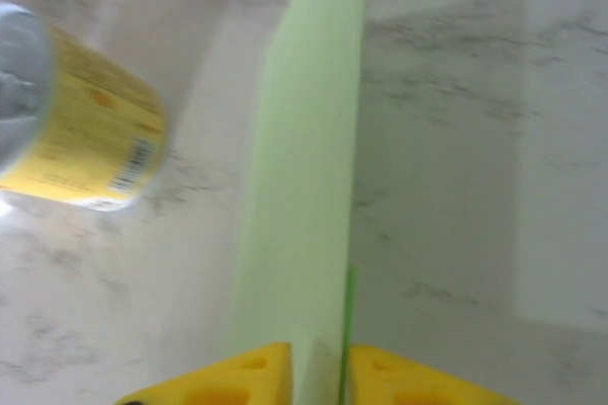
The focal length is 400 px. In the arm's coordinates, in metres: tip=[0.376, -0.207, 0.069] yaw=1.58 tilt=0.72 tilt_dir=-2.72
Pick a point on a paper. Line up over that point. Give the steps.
Paper: pixel (291, 265)
Where the gripper would land: (373, 339)
Offset right in the picture ≈ -0.034 m
Offset up in the picture ≈ 0.028 m
Picture right, in the arm's axes = (cos(yaw), sin(yaw)) = (cos(1.58), sin(1.58)) = (-0.009, 1.000)
Picture up, in the arm's axes = (-sin(yaw), cos(yaw)) = (-1.000, -0.009)
Move = offset right × picture right + offset up × picture up = -0.034 × (-0.009, 1.000) + 0.028 × (-1.000, -0.009) = (-0.028, -0.034) m
Target = tip + move = (0.376, -0.207) + (-0.028, -0.034) = (0.348, -0.241) m
Length of the move = √((-0.028)² + (-0.034)²) = 0.044 m
Already lined up (within 0.02 m)? 0.044 ≥ 0.02, so no
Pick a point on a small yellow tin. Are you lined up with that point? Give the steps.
Small yellow tin: pixel (80, 137)
Where the gripper would land: (373, 339)
Offset right in the picture ≈ -0.110 m
Offset up in the picture ≈ 0.079 m
Picture right, in the arm's axes = (cos(yaw), sin(yaw)) = (cos(1.58), sin(1.58)) = (-0.009, 1.000)
Picture up, in the arm's axes = (-sin(yaw), cos(yaw)) = (-1.000, -0.009)
Move = offset right × picture right + offset up × picture up = -0.110 × (-0.009, 1.000) + 0.079 × (-1.000, -0.009) = (-0.078, -0.111) m
Target = tip + move = (0.376, -0.207) + (-0.078, -0.111) = (0.298, -0.318) m
Length of the move = √((-0.078)² + (-0.111)²) = 0.136 m
Lined up (within 0.02 m)? 0.136 ≥ 0.02, so no
